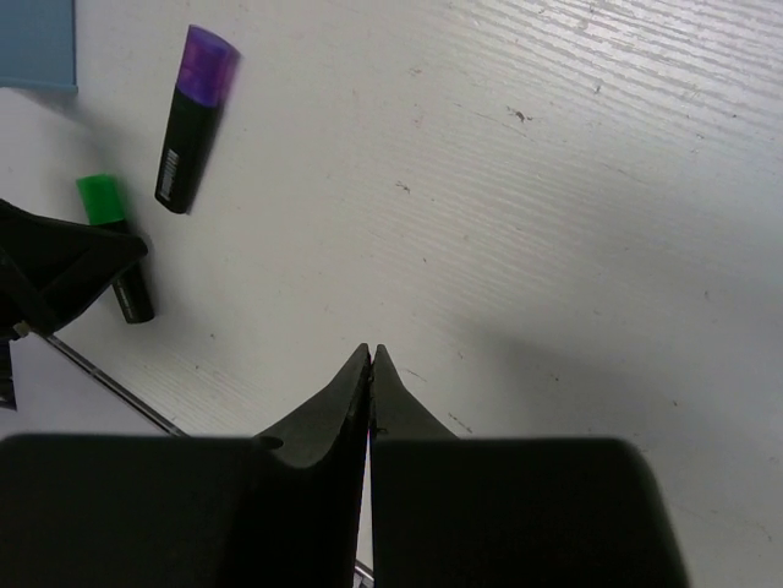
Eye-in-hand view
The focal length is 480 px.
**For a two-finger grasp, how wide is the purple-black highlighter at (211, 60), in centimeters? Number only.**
2.5

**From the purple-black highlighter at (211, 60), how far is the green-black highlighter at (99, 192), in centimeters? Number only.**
13.5

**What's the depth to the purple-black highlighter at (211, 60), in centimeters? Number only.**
24.6

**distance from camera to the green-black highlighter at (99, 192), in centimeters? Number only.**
31.7

